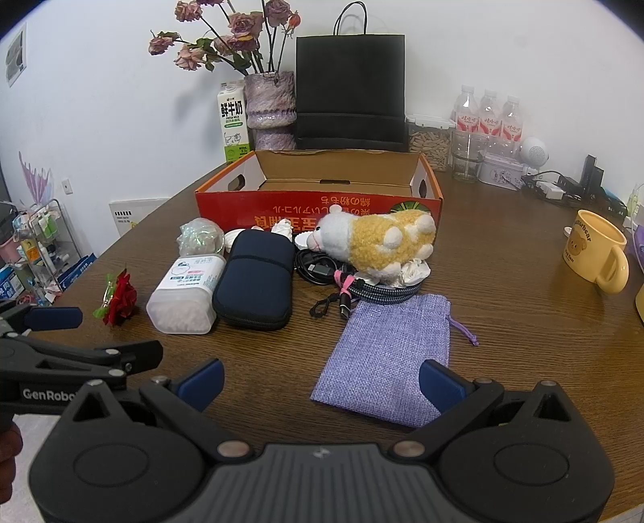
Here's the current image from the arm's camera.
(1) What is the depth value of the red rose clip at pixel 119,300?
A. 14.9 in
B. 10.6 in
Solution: B. 10.6 in
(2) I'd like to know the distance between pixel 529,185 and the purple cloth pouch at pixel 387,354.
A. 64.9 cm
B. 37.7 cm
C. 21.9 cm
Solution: A. 64.9 cm
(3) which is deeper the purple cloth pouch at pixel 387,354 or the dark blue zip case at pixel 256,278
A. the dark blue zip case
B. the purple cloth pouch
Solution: A. the dark blue zip case
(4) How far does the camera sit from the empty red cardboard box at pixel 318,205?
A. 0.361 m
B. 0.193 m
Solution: A. 0.361 m
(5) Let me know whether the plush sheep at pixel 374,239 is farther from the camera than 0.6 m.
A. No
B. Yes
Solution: A. No
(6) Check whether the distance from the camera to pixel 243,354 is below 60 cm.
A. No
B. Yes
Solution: B. Yes
